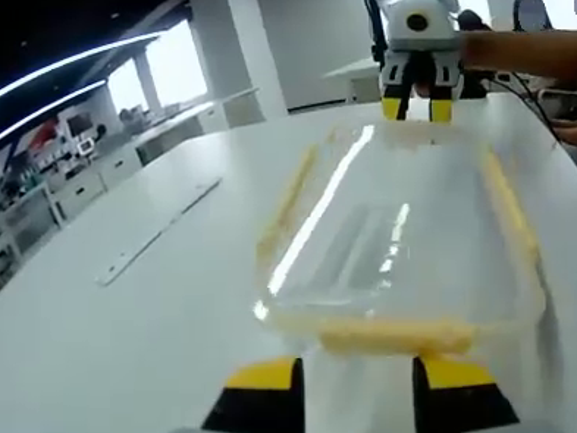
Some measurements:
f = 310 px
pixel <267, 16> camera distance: 182.1 inches.
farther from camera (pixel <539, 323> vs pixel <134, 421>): Pixel <134, 421>.
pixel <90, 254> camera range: 19.7 inches.
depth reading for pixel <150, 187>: 29.4 inches.
